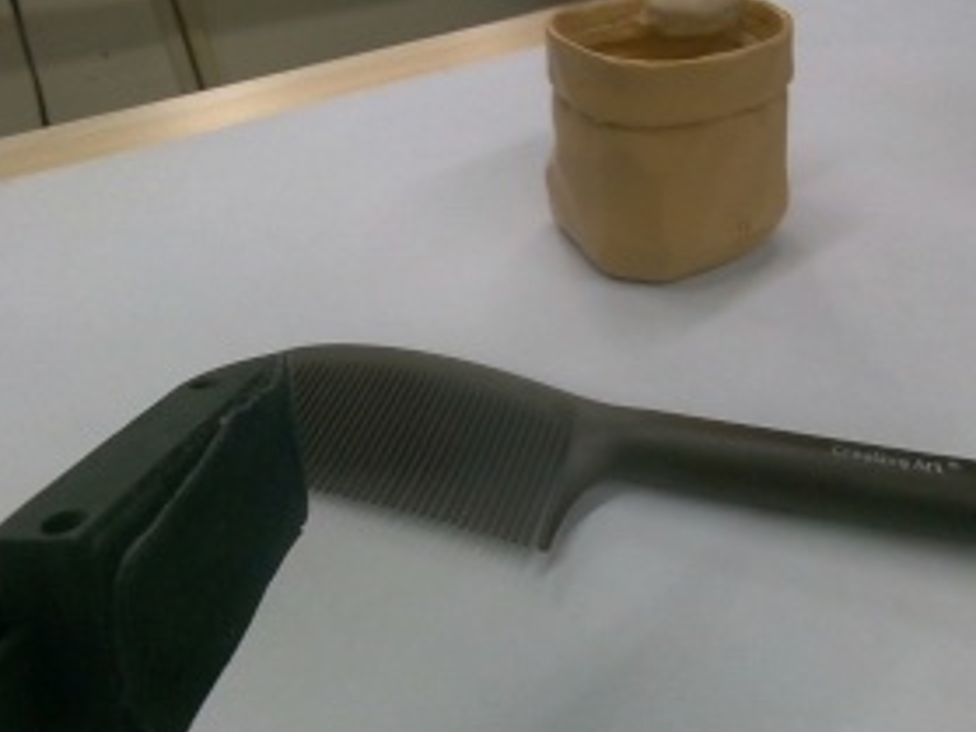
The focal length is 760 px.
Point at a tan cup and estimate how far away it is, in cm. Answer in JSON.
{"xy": [666, 176], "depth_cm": 23.1}
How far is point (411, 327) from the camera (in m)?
0.24
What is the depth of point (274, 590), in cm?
17.4
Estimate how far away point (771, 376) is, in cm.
22.9
